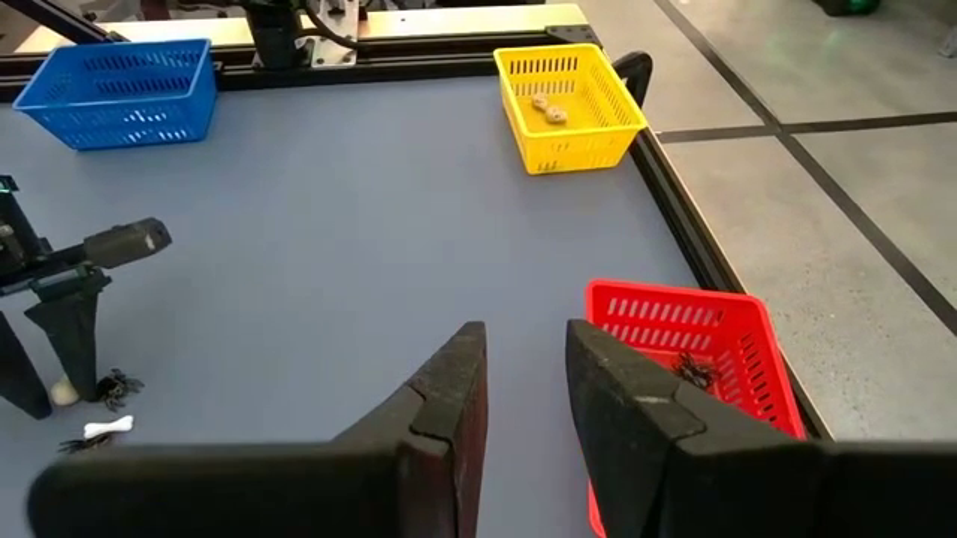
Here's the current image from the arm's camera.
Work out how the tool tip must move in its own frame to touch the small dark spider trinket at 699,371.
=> Right: 138 millimetres; down: 124 millimetres; forward: 186 millimetres
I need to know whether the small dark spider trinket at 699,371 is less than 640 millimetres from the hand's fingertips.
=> Yep
